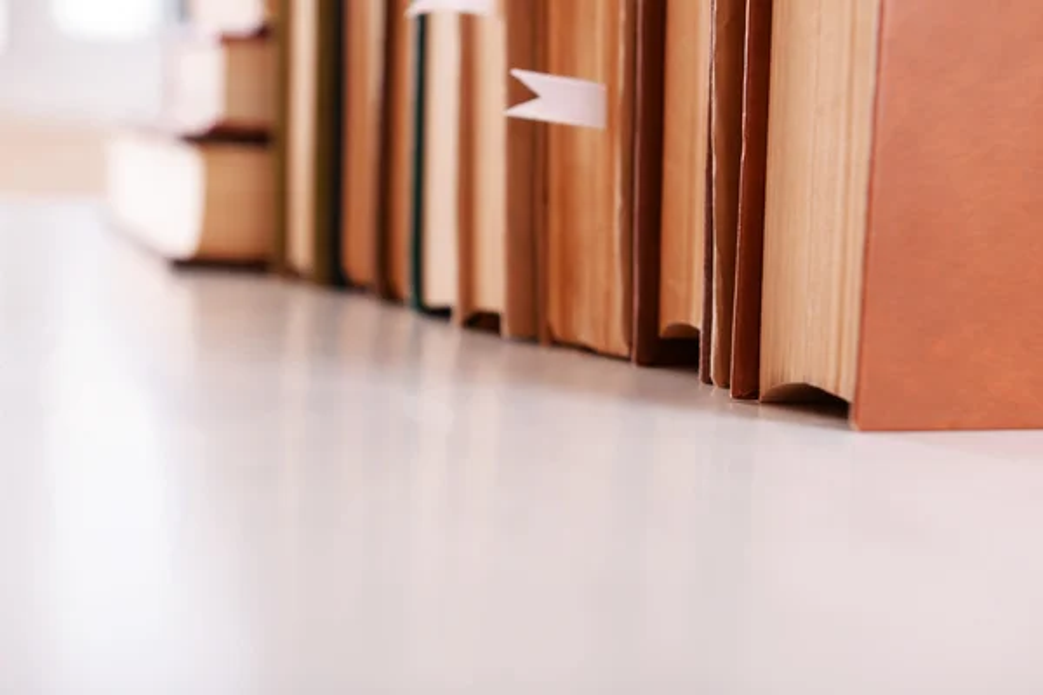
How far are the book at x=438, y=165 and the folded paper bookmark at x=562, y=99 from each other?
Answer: Around 0.118 metres.
